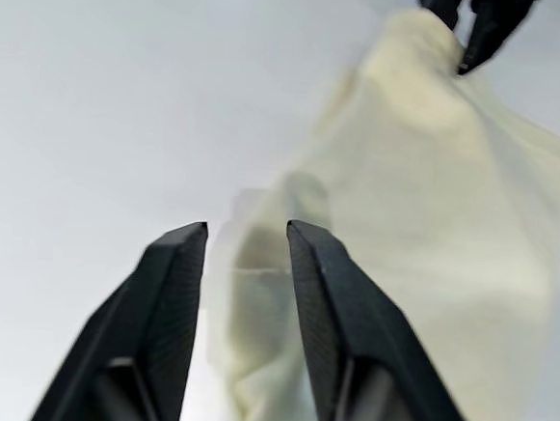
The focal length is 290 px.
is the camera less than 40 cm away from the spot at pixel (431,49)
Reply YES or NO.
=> YES
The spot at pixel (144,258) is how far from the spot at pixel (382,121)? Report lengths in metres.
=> 0.17 m
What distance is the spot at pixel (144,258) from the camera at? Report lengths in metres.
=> 0.07 m
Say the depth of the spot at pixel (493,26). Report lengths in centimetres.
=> 18 cm
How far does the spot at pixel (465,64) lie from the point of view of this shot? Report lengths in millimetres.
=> 194 mm
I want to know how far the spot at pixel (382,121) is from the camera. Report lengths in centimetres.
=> 19 cm
